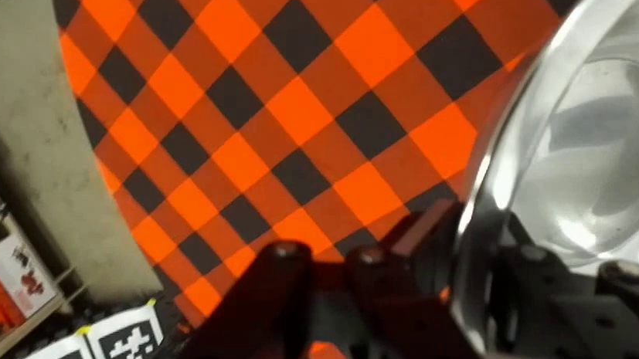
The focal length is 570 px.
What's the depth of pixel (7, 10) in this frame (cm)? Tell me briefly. Pixel (7, 10) sits 166.5 cm from the camera.
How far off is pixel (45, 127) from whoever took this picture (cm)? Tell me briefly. From the lens, pixel (45, 127) is about 184.6 cm away.
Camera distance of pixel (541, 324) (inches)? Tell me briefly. Pixel (541, 324) has a depth from the camera of 4.3 in.
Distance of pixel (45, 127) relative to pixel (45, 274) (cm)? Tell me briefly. Between pixel (45, 274) and pixel (45, 127), the distance is 63.8 cm.
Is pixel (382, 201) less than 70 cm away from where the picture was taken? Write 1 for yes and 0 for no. 1
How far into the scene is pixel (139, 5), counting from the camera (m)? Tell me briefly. Relative to the camera, pixel (139, 5) sits at a depth of 0.442 m.
